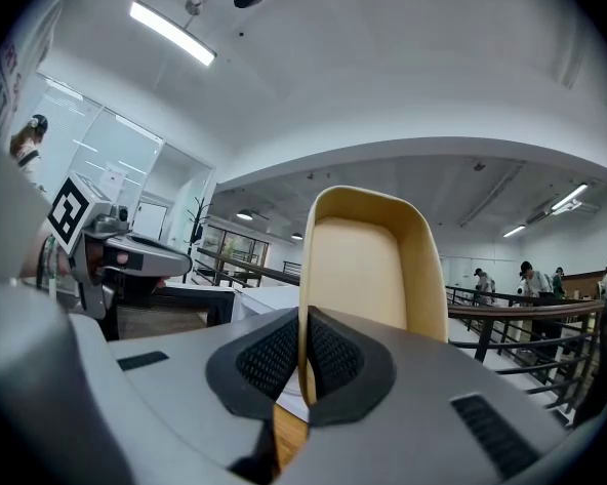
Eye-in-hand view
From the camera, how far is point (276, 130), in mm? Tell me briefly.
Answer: Point (276, 130) is at a depth of 1836 millimeters.
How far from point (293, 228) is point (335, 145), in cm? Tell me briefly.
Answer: The distance from point (335, 145) to point (293, 228) is 481.1 centimeters.
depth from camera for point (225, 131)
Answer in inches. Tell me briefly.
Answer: The camera sees point (225, 131) at a depth of 88.3 inches.
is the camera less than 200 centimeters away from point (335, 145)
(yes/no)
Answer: yes
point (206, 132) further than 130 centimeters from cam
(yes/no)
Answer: yes
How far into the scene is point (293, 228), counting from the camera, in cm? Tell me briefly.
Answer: The depth of point (293, 228) is 597.5 centimeters.
